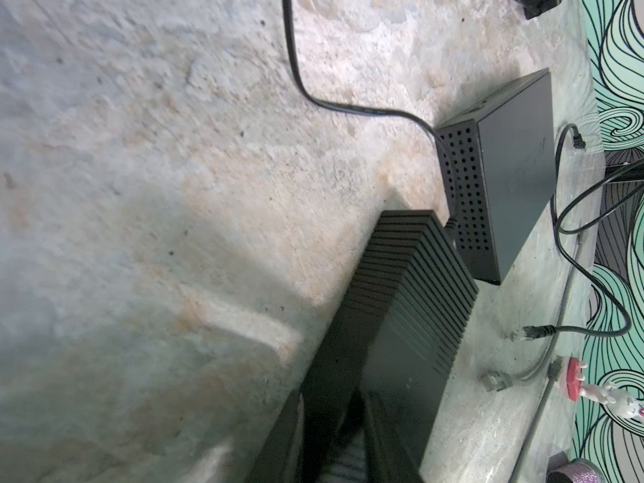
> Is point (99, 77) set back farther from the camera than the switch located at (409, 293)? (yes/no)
No
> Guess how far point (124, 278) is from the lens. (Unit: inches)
2.9 in
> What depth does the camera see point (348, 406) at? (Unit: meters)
0.081 m
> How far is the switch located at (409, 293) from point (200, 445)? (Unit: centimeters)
8.3 cm
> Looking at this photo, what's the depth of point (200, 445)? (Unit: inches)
3.4 in
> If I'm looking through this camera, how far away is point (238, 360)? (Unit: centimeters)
9.2 cm
